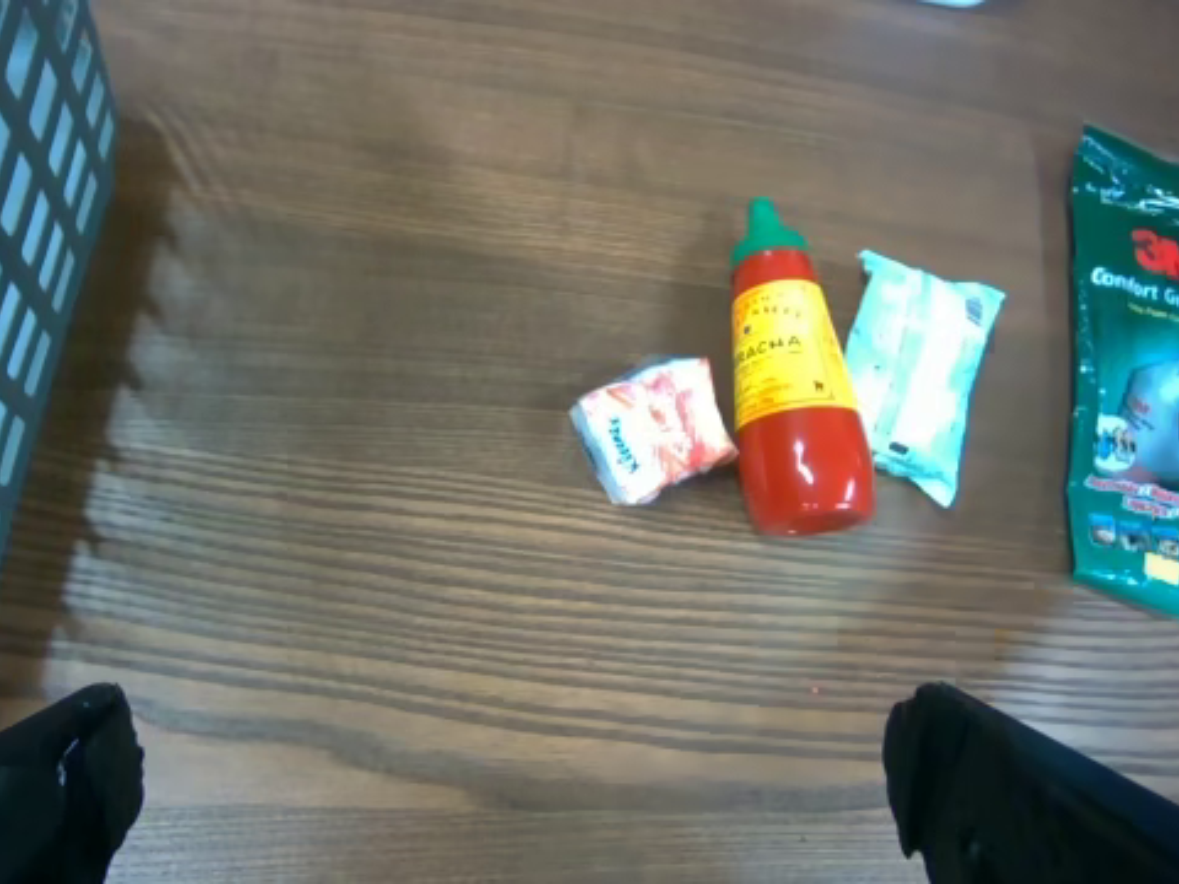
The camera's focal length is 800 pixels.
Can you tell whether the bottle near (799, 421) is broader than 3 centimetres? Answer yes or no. yes
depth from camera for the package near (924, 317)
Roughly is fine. 42 centimetres
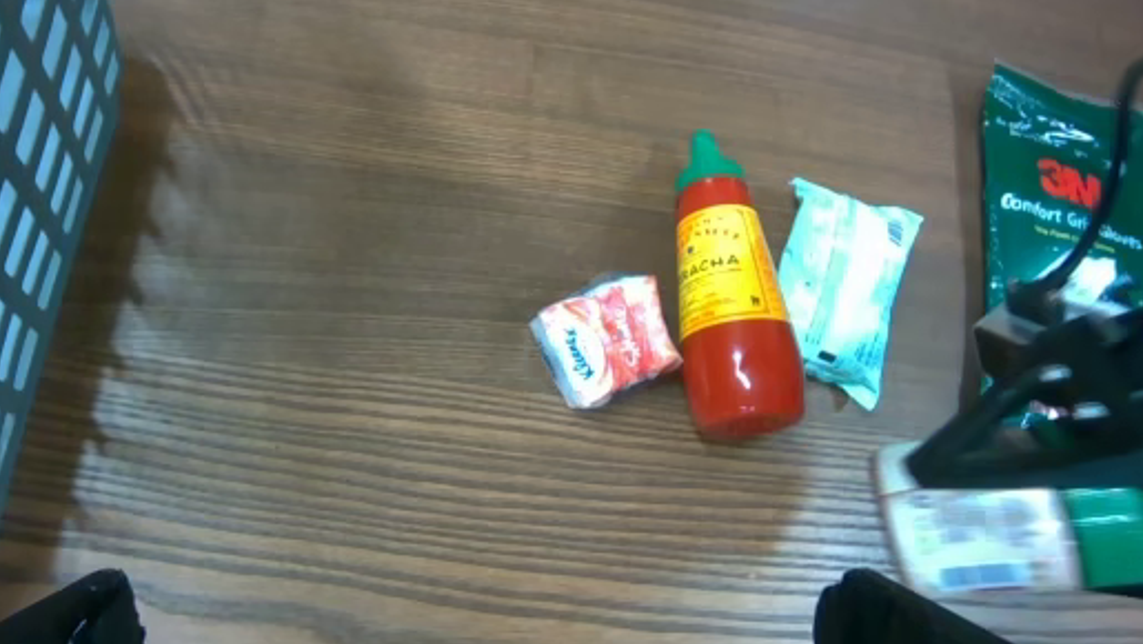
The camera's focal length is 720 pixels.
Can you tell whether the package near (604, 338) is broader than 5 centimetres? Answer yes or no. yes
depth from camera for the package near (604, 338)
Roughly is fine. 38 centimetres
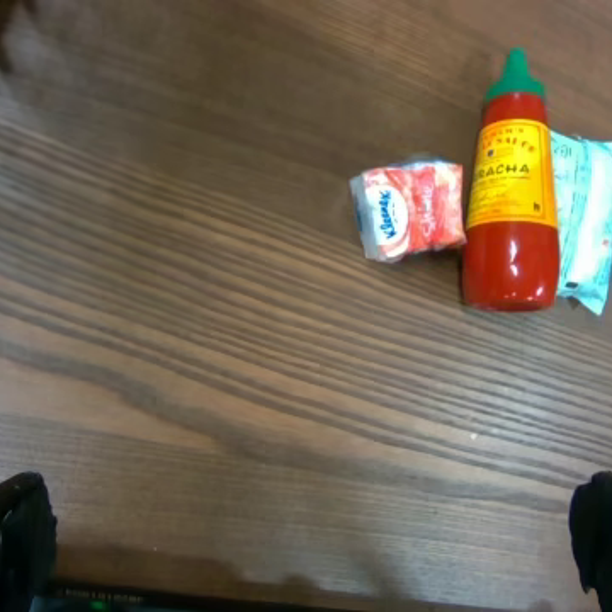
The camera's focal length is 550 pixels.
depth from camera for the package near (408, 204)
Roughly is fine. 34 centimetres
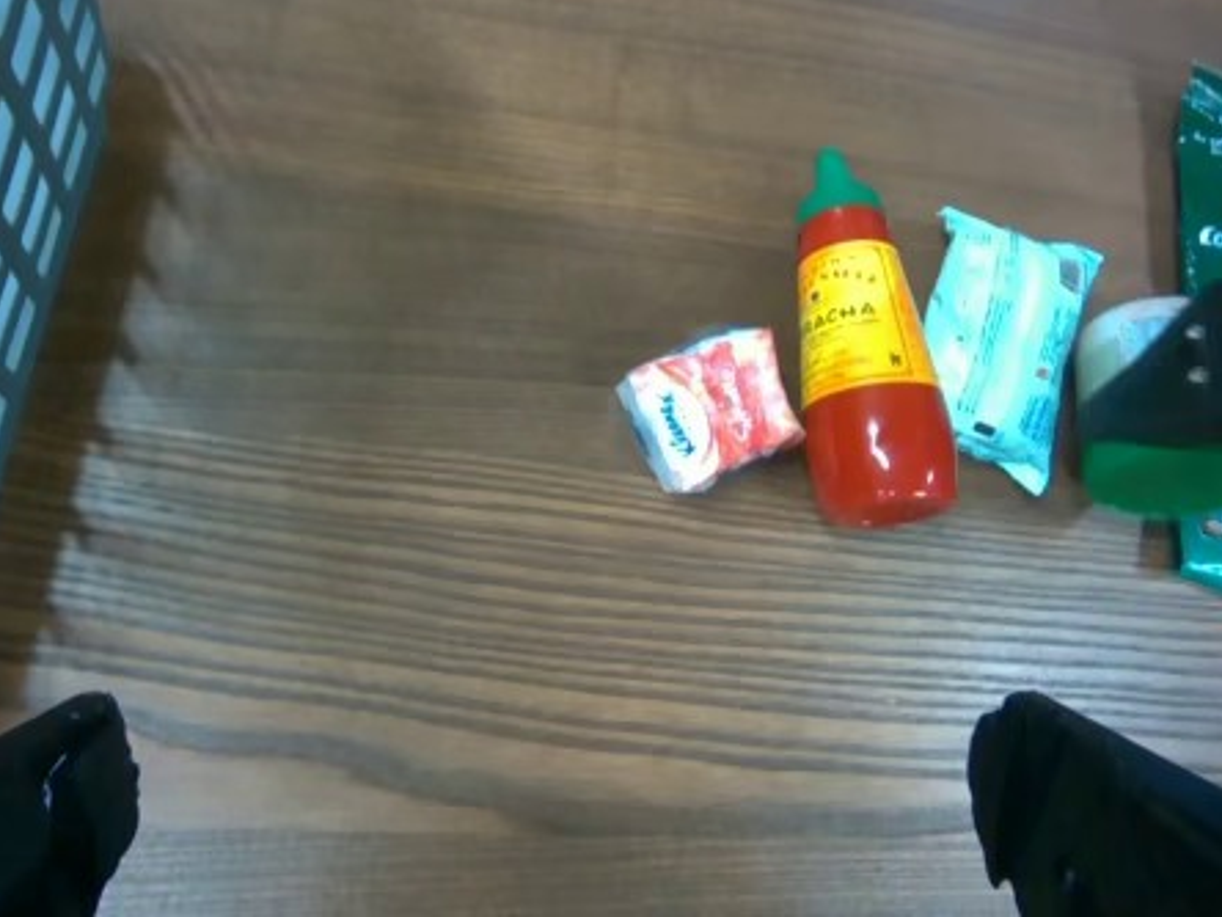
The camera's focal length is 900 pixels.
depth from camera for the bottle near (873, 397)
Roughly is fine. 37 centimetres
